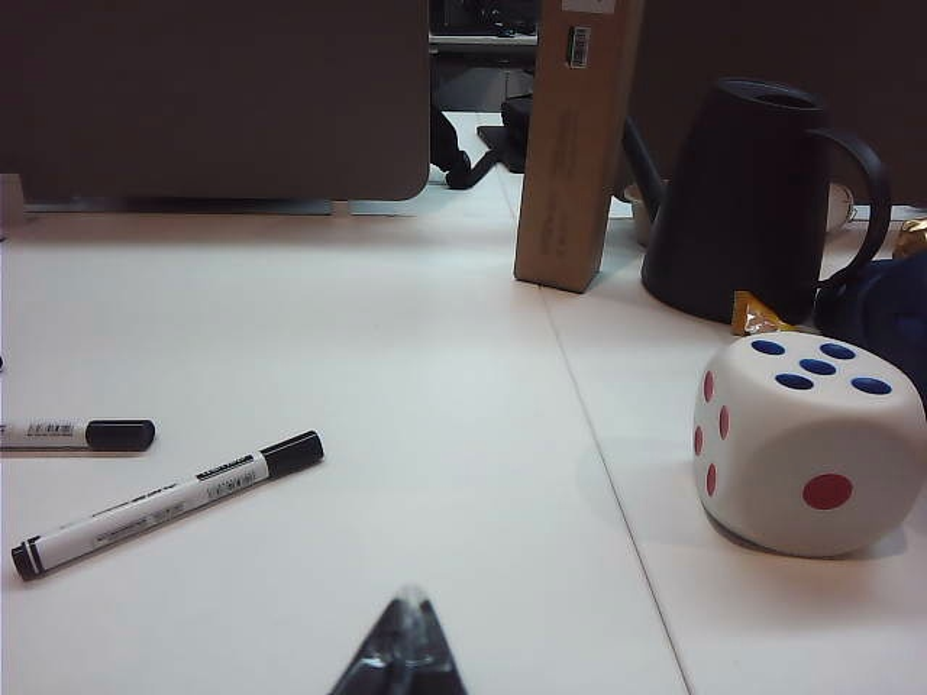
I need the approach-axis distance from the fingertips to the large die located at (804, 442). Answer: Estimated 0.163 metres.
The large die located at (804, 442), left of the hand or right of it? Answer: Right.
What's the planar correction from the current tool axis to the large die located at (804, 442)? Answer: The gripper should go 0.149 metres to the right and 0.103 metres down.
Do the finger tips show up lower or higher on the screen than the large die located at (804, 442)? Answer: In the shot, the finger tips appear lower than the large die located at (804, 442).
